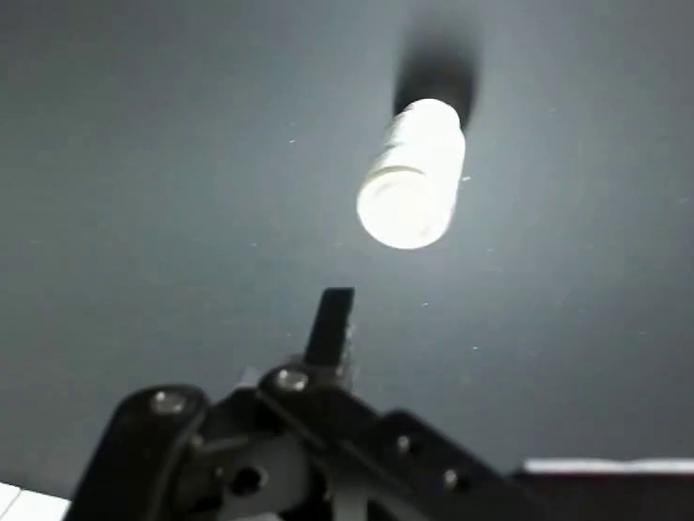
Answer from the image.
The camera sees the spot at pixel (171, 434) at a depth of 104 millimetres.
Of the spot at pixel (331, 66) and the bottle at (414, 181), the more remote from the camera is the spot at pixel (331, 66).
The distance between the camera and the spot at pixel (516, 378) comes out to 552 millimetres.
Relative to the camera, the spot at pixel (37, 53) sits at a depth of 475 millimetres.
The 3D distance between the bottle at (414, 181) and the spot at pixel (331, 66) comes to 128 millimetres.
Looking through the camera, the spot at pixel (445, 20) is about 406 millimetres away.
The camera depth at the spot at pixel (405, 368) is 569 millimetres.
